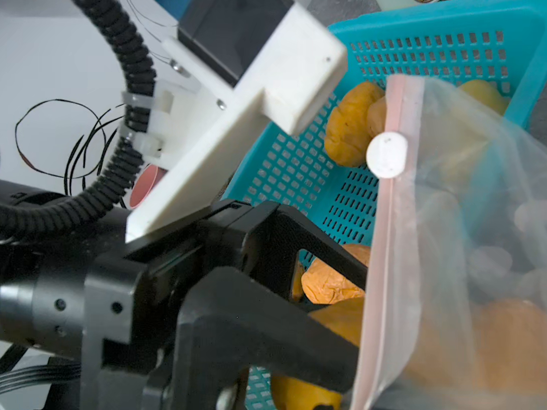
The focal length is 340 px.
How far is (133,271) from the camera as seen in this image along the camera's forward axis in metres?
0.092

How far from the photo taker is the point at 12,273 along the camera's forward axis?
12.6cm

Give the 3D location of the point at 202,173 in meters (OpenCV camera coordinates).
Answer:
(-0.022, -0.009, 0.117)

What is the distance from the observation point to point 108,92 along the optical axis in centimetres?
64.7

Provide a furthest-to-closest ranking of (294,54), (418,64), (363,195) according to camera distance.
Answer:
(363,195) > (418,64) > (294,54)

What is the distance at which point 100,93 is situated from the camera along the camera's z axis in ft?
2.110

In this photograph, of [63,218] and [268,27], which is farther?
[63,218]

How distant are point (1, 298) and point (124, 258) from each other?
0.058m

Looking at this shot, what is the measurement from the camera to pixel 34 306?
0.406 ft

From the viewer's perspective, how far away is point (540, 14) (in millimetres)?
191

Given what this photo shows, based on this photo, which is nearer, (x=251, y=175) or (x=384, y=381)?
(x=384, y=381)

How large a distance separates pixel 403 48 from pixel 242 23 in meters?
0.259

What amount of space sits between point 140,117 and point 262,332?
0.083 m

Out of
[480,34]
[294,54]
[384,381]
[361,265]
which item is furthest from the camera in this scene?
[480,34]

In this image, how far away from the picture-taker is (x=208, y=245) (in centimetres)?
12.6

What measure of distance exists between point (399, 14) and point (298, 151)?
16.7 centimetres

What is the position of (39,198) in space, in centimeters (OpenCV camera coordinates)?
(-8.5, -0.1, 14.5)

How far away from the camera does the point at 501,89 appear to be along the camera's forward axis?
0.833 ft

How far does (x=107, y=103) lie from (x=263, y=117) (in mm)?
608

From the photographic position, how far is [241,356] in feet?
0.268

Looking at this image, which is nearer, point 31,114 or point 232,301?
point 232,301

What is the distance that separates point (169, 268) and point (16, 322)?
2.39 inches

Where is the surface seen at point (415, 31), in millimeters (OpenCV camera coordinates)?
(125, -141, 286)
